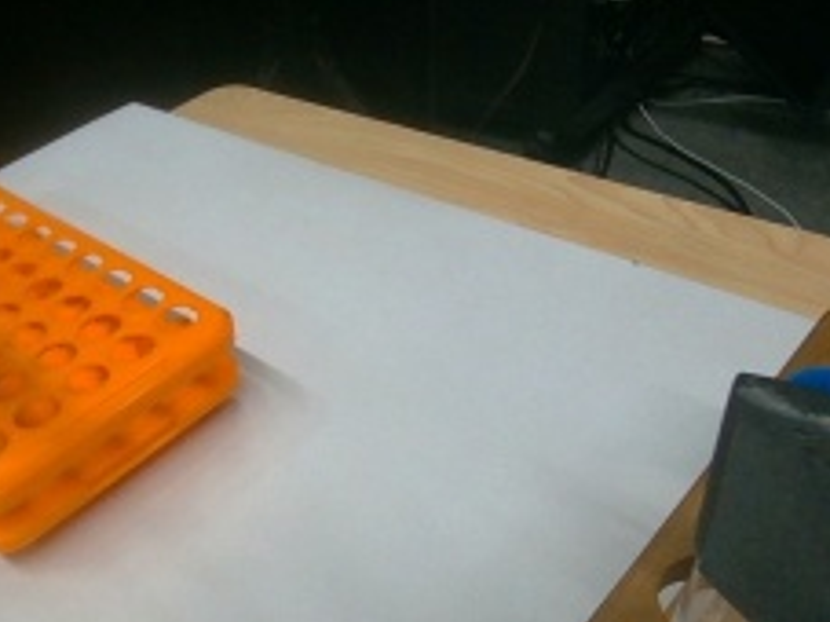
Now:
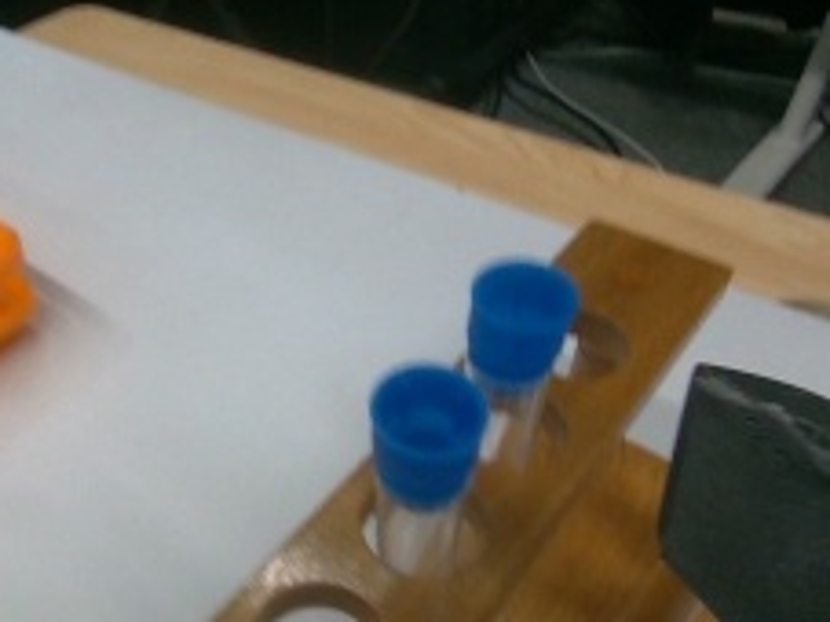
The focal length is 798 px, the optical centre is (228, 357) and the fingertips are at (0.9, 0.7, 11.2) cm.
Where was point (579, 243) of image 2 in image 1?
[822, 332]
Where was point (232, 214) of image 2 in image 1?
[412, 289]
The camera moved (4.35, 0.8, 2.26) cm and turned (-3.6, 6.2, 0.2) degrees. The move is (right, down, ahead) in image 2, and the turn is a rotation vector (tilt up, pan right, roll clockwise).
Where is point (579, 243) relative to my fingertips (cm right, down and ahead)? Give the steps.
In image 1: (822, 332)
Lens distortion: small
With the camera's turn undone = (822, 332) rotated by (3.6, -6.2, -0.2) degrees = (699, 283)
Parallax in x = 699 − 579 = 120 px
Pixels from centre = 699 − 228 = 471 px
Depth = (focal length × move right − pixels from centre × move ahead) ÷ parallax = (798 × 4.35 − 471 × 2.26) ÷ 120 = (3471.3 − 1064.46) ÷ 120 = 2406.84 ÷ 120 = 20.1 cm
Right of the camera = (x − centre x) × depth ÷ focal length = (579 − 228) × 20.1 ÷ 798 = 8.8 cm
Down from the camera = (y − centre y) × depth ÷ focal length = (243 − 357) × 20.1 ÷ 798 = -2.9 cm
From the fingertips = (right, down, depth) − fingertips = (8.8, -2.9, 20.1) − (0.9, 0.7, 11.2) = (7.9, -3.6, 8.9) cm
If I closed now, would that point be between the fingertips? no
